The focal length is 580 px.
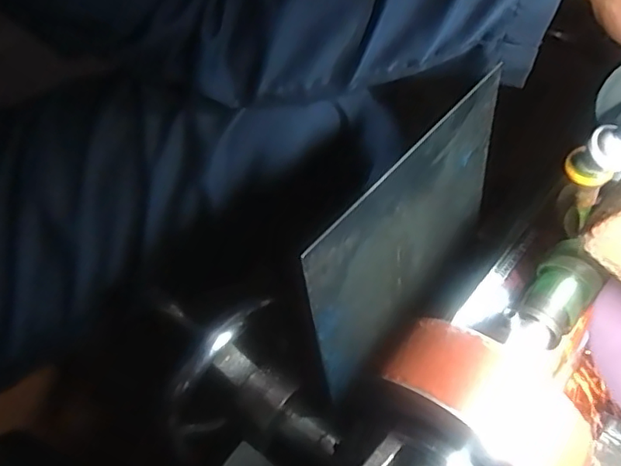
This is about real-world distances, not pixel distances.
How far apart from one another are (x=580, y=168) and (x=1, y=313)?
414mm

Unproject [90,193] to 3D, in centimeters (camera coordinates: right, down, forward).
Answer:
(-16.4, -3.0, 43.4)

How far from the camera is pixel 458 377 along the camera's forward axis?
0.18 meters

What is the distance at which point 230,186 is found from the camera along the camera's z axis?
1.360ft

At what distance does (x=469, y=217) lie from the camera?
1.341 ft

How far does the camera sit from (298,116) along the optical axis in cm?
41.2

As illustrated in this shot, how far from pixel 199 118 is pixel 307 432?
225 millimetres

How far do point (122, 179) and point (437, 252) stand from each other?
235 millimetres

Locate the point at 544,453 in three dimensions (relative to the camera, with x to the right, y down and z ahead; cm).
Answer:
(7.2, 6.8, 17.7)

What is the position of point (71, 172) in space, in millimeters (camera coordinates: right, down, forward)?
(-179, -45, 435)

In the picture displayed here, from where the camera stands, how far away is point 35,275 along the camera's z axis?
0.44m

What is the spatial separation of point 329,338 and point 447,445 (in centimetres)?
12.8

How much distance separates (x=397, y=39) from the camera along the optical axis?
0.34 m

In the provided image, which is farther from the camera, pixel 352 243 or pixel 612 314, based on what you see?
pixel 352 243

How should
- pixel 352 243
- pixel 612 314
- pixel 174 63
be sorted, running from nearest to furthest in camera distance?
pixel 612 314
pixel 352 243
pixel 174 63

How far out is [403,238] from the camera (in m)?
0.33

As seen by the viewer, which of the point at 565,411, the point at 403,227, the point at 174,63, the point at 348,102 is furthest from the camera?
the point at 348,102

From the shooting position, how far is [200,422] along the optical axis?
38.3 centimetres

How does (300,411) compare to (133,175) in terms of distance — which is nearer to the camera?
(300,411)

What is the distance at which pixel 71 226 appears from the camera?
0.43 metres

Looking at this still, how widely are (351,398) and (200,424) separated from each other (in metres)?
0.10

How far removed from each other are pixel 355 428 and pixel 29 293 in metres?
0.27

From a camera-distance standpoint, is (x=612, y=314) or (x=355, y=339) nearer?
(x=612, y=314)
